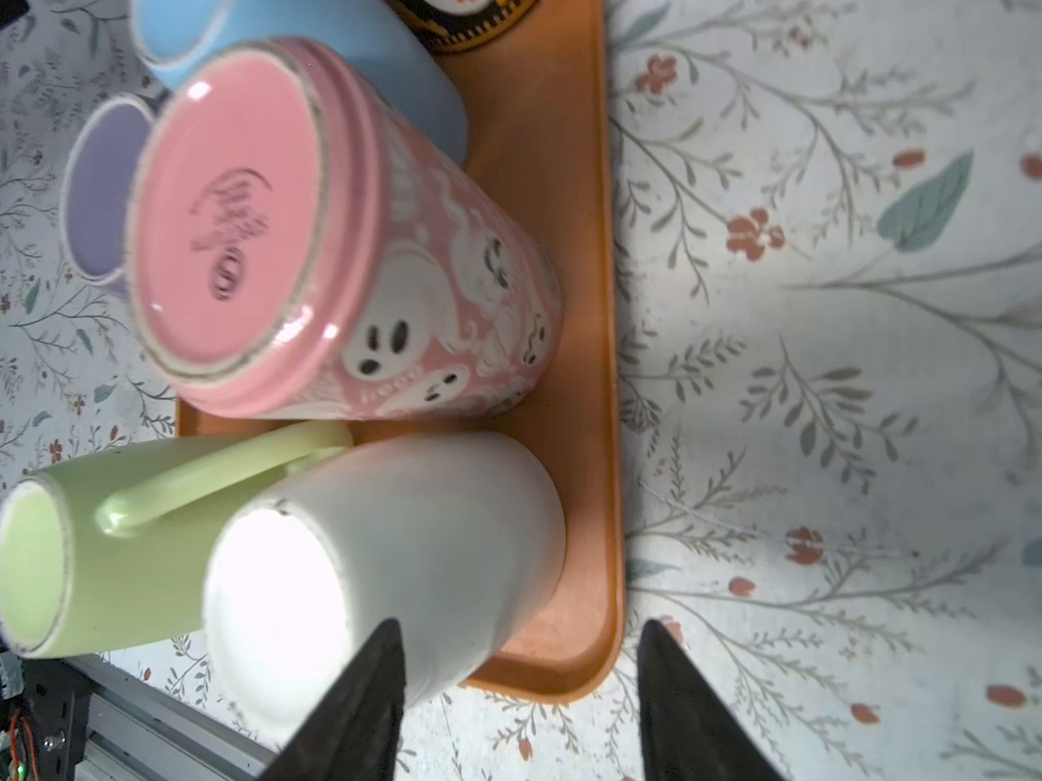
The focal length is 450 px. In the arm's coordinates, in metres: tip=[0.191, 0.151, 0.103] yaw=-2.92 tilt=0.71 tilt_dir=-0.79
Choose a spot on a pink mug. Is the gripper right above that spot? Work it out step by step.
Pink mug: pixel (339, 288)
Going straight down, the gripper lands at: (612, 552)
Error right in the picture ≈ -0.028 m
Error up in the picture ≈ 0.069 m
Picture right, in the arm's axes = (cos(yaw), sin(yaw)) = (cos(-2.92), sin(-2.92)) = (-0.976, -0.220)
Picture up, in the arm's axes = (-sin(yaw), cos(yaw)) = (0.220, -0.976)
Move = error right * picture right + error up * picture up = -0.028 * (-0.976, -0.220) + 0.069 * (0.220, -0.976) = (0.043, -0.061) m
Target = tip + move = (0.191, 0.151) + (0.043, -0.061) = (0.234, 0.090) m
Length of the move = sqrt(0.043^2 + (-0.061)^2) = 0.075 m
Lined up (within 0.02 m)? 0.075 >= 0.02, so no
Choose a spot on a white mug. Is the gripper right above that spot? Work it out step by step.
White mug: pixel (420, 532)
Going straight down, the gripper lands at: (612, 552)
Error right in the picture ≈ -0.033 m
Error up in the picture ≈ 0.018 m
Picture right, in the arm's axes = (cos(yaw), sin(yaw)) = (cos(-2.92), sin(-2.92)) = (-0.976, -0.220)
Picture up, in the arm's axes = (-sin(yaw), cos(yaw)) = (0.220, -0.976)
Move = error right * picture right + error up * picture up = -0.033 * (-0.976, -0.220) + 0.018 * (0.220, -0.976) = (0.036, -0.010) m
Target = tip + move = (0.191, 0.151) + (0.036, -0.010) = (0.227, 0.141) m
Length of the move = sqrt(0.036^2 + (-0.010)^2) = 0.037 m
Lined up (within 0.02 m)? 0.037 >= 0.02, so no
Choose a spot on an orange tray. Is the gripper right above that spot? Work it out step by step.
Orange tray: pixel (532, 81)
Going straight down, the gripper lands at: (612, 552)
Error right in the picture ≈ -0.030 m
Error up in the picture ≈ 0.191 m
Picture right, in the arm's axes = (cos(yaw), sin(yaw)) = (cos(-2.92), sin(-2.92)) = (-0.976, -0.220)
Picture up, in the arm's axes = (-sin(yaw), cos(yaw)) = (0.220, -0.976)
Move = error right * picture right + error up * picture up = -0.030 * (-0.976, -0.220) + 0.191 * (0.220, -0.976) = (0.071, -0.180) m
Target = tip + move = (0.191, 0.151) + (0.071, -0.180) = (0.262, -0.029) m
Length of the move = sqrt(0.071^2 + (-0.180)^2) = 0.193 m
Lined up (within 0.02 m)? 0.193 >= 0.02, so no
